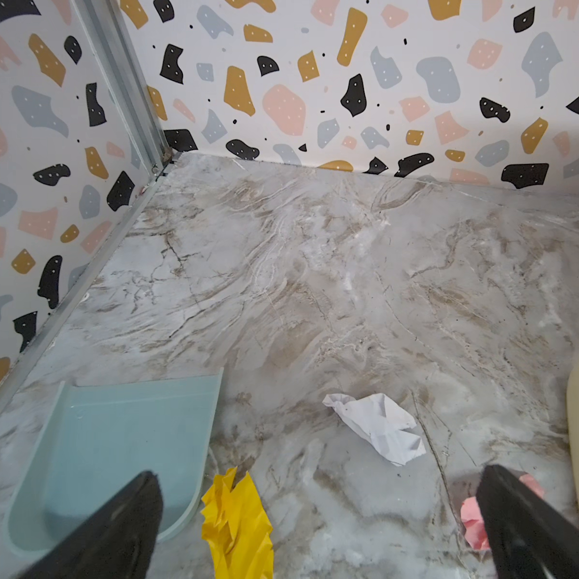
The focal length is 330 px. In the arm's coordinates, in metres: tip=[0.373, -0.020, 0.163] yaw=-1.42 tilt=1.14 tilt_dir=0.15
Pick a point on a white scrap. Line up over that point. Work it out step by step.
White scrap: pixel (378, 426)
Spot straight below the gripper: (312, 544)
Error right in the picture ≈ 0.049 m
Error up in the picture ≈ 0.067 m
Picture right, in the arm's axes = (cos(yaw), sin(yaw)) = (cos(-1.42), sin(-1.42)) = (0.150, -0.989)
Picture up, in the arm's axes = (-sin(yaw), cos(yaw)) = (0.989, 0.150)
Move = error right × picture right + error up × picture up = 0.049 × (0.150, -0.989) + 0.067 × (0.989, 0.150) = (0.074, -0.038) m
New position = tip + move = (0.373, -0.020) + (0.074, -0.038) = (0.447, -0.058) m
Distance to move = √(0.074² + (-0.038)²) = 0.083 m
Lined up before moving (within 0.02 m)? 0.083 ≥ 0.02, so no
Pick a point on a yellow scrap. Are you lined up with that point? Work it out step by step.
Yellow scrap: pixel (237, 521)
Spot straight below the gripper: (312, 544)
Error right in the picture ≈ -0.050 m
Error up in the picture ≈ 0.012 m
Picture right, in the arm's axes = (cos(yaw), sin(yaw)) = (cos(-1.42), sin(-1.42)) = (0.150, -0.989)
Picture up, in the arm's axes = (-sin(yaw), cos(yaw)) = (0.989, 0.150)
Move = error right × picture right + error up × picture up = -0.050 × (0.150, -0.989) + 0.012 × (0.989, 0.150) = (0.004, 0.051) m
New position = tip + move = (0.373, -0.020) + (0.004, 0.051) = (0.377, 0.031) m
Distance to move = √(0.004² + 0.051²) = 0.051 m
Lined up (within 0.02 m)? 0.051 ≥ 0.02, so no
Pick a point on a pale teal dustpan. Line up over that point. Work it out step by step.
Pale teal dustpan: pixel (122, 451)
Spot straight below the gripper: (312, 544)
Error right in the picture ≈ -0.142 m
Error up in the picture ≈ 0.055 m
Picture right, in the arm's axes = (cos(yaw), sin(yaw)) = (cos(-1.42), sin(-1.42)) = (0.150, -0.989)
Picture up, in the arm's axes = (-sin(yaw), cos(yaw)) = (0.989, 0.150)
Move = error right × picture right + error up × picture up = -0.142 × (0.150, -0.989) + 0.055 × (0.989, 0.150) = (0.033, 0.149) m
New position = tip + move = (0.373, -0.020) + (0.033, 0.149) = (0.406, 0.129) m
Distance to move = √(0.033² + 0.149²) = 0.153 m
Lined up before moving (within 0.02 m)? 0.153 ≥ 0.02, so no
